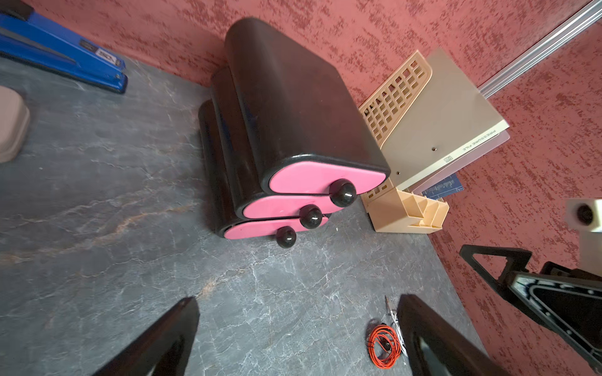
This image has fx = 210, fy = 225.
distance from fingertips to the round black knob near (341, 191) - 148 mm
